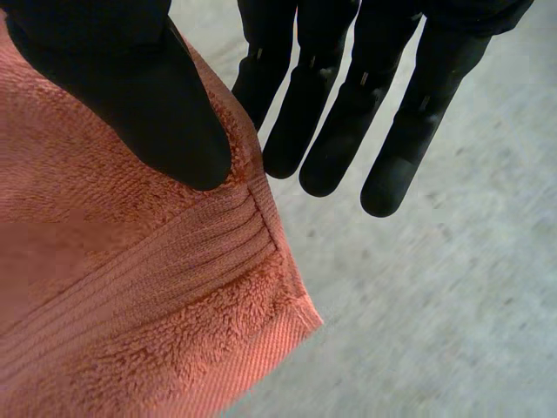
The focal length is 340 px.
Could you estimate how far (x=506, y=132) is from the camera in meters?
0.760

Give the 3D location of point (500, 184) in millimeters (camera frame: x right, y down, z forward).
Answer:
(477, -47, 721)

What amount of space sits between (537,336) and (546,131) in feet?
1.506

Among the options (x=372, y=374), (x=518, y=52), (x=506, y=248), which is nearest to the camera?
(x=372, y=374)

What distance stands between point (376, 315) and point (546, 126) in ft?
2.037

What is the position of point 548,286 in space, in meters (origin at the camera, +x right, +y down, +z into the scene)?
(0.547, 0.162, 0.680)

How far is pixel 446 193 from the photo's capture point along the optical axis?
2.255 feet

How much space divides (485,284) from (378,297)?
0.227 metres

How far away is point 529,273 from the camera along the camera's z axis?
2.230 feet

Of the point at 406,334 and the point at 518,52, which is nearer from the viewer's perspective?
the point at 406,334

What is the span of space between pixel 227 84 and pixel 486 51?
2.089 ft

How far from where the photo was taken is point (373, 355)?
57.9cm

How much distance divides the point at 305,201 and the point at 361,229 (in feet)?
0.384

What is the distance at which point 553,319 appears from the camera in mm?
665

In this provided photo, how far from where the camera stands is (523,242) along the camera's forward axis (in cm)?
69.4

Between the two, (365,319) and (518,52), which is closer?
(365,319)

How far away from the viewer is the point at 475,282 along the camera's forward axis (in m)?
0.651

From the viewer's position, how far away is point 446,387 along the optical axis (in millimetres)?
590

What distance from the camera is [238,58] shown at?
664 millimetres

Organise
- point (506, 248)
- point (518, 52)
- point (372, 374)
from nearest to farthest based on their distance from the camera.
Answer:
point (372, 374), point (506, 248), point (518, 52)

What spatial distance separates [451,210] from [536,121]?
0.344 metres

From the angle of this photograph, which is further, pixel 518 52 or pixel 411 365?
pixel 518 52

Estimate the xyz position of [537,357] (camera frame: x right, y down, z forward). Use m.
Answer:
(0.492, 0.284, 0.638)
